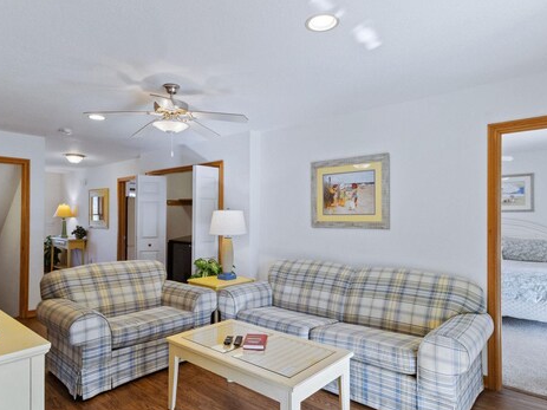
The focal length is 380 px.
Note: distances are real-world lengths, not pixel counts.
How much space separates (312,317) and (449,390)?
4.05 feet

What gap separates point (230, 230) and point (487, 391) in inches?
100

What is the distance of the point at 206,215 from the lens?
15.1 feet

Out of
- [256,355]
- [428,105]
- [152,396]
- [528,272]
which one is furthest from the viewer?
[528,272]

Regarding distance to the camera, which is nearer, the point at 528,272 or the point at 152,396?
the point at 152,396

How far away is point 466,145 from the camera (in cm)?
310

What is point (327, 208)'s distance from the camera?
390 cm

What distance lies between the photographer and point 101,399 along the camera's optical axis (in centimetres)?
257

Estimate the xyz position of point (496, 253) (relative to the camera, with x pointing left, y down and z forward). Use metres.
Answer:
(-1.68, 0.37, 2.95)

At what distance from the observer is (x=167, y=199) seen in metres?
6.28

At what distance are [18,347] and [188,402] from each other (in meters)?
1.51

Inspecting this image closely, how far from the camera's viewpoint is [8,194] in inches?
191

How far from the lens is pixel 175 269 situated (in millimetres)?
5723

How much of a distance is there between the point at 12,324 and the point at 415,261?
297cm

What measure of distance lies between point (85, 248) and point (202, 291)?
506cm

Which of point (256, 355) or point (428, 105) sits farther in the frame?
point (428, 105)

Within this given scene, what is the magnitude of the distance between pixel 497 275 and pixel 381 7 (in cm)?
219

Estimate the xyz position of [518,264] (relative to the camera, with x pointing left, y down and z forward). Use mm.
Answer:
(-3200, 777, 5168)

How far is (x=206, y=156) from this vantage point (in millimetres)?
4941

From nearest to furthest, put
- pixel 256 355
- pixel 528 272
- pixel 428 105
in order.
1. pixel 256 355
2. pixel 428 105
3. pixel 528 272

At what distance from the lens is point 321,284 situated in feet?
11.5

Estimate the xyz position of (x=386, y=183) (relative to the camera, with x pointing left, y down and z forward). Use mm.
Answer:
(-1033, -195, 3527)

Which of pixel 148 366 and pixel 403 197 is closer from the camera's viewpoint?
pixel 148 366
